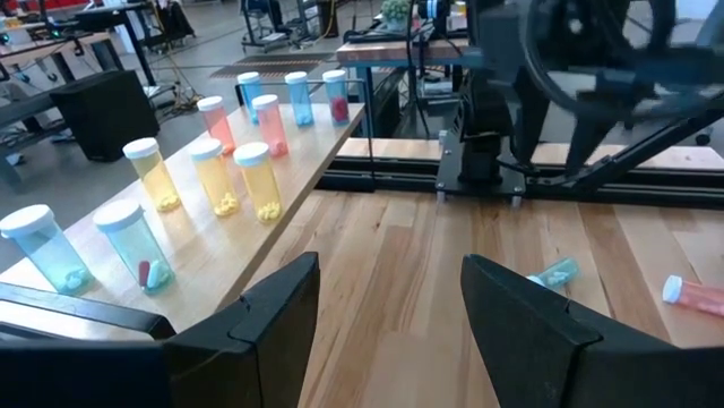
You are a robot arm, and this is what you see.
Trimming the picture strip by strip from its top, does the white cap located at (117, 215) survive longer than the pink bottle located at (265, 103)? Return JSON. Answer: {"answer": "yes"}
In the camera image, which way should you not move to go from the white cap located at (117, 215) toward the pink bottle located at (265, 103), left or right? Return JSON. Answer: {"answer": "left"}
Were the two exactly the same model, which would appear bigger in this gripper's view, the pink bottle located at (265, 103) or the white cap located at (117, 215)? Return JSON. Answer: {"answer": "the white cap"}
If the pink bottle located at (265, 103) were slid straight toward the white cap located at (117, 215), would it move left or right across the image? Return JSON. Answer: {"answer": "left"}
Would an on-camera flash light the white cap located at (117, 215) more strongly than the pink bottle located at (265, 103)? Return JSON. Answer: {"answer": "yes"}
